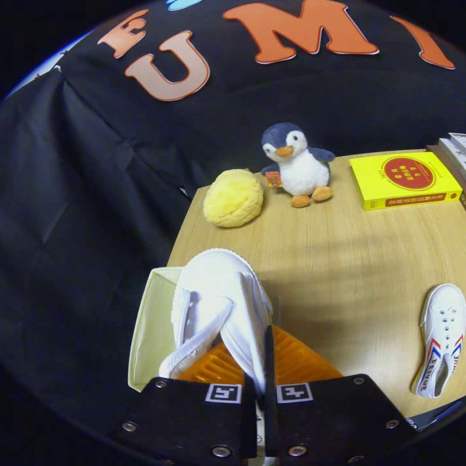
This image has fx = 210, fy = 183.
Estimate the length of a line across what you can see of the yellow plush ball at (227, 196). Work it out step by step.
Physical span ≈ 14.3 cm
Edges: (207, 192), (262, 204)
Span in the image = √((262 − 207)² + (204 − 192)²) = 56 px
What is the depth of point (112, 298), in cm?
74.4
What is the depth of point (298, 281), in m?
0.413
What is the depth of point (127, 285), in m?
0.826
